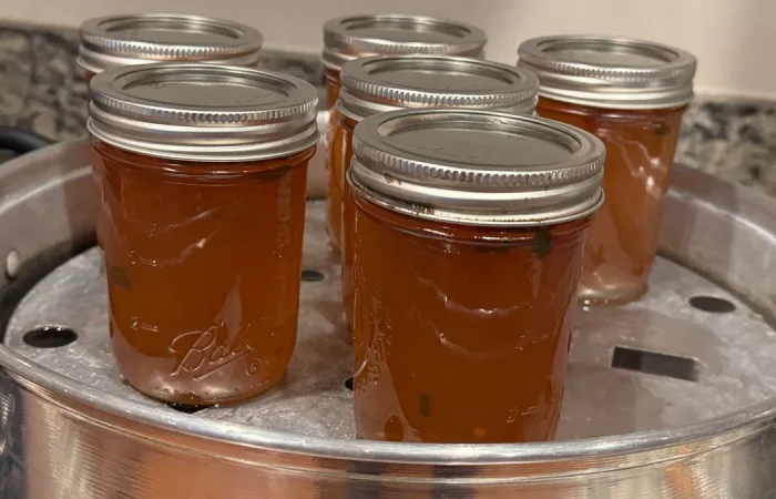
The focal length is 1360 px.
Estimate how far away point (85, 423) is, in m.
0.39
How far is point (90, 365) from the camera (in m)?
0.48
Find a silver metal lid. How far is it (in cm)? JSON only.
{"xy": [477, 166], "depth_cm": 38.1}
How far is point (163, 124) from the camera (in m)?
0.41
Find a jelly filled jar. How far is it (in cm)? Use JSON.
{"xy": [201, 223], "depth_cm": 42.9}
